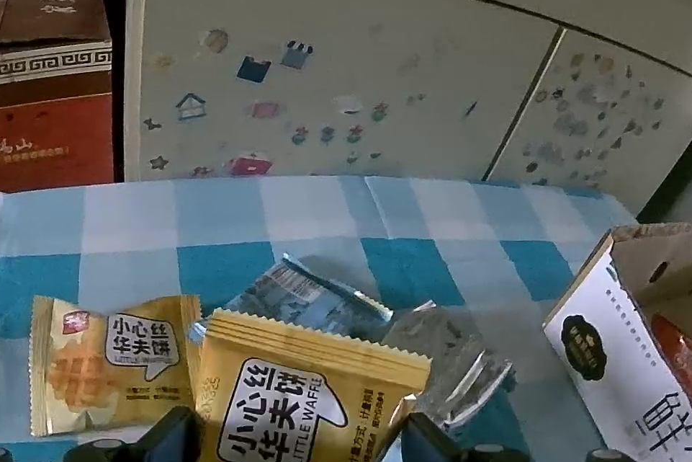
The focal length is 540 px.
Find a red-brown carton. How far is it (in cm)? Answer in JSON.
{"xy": [10, 91], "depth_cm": 40.4}
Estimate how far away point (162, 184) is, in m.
0.321
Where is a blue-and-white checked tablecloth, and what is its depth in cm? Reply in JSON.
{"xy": [143, 235], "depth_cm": 29.5}
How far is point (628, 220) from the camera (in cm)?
43.2
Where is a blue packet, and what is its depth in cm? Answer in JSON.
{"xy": [309, 300], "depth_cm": 26.6}
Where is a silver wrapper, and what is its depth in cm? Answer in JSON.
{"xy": [449, 361], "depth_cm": 24.5}
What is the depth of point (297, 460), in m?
0.136
